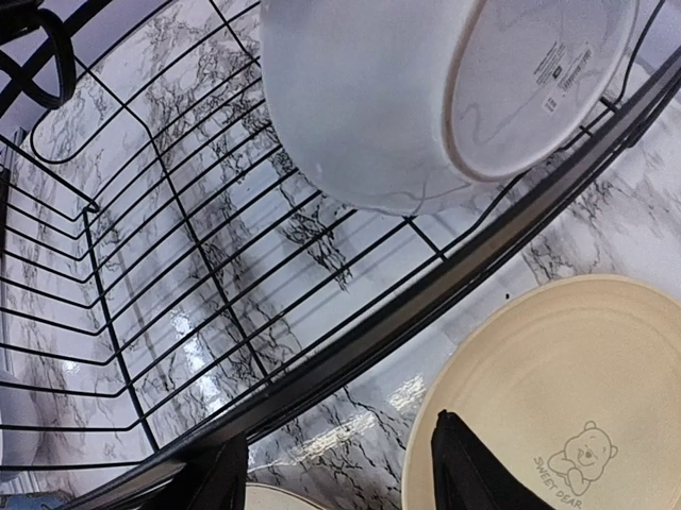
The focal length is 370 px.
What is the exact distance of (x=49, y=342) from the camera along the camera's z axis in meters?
0.29

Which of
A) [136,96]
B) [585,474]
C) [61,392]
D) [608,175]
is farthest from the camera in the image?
[136,96]

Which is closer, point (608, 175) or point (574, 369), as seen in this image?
point (574, 369)

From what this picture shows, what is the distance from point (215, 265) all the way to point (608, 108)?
320mm

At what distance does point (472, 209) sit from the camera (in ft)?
0.71

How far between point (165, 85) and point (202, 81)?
62 millimetres

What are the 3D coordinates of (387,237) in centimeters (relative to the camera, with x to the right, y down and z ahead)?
(3.5, -0.9, 22.8)

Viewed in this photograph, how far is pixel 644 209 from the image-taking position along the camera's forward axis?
0.18 meters

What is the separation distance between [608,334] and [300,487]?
0.20 meters

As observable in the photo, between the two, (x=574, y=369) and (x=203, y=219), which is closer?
(x=574, y=369)

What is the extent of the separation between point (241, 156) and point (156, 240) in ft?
0.33

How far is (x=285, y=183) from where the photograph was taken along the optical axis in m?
0.27

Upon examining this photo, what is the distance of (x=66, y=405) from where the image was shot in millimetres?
259

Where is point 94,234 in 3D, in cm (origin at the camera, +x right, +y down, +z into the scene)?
(-23.9, -1.8, 31.6)

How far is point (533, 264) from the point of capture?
197 millimetres

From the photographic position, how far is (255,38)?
1.137 ft

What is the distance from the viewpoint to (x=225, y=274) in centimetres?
25.3

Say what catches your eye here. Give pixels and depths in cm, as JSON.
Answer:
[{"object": "pale yellow plate", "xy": [575, 393], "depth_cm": 16.1}]
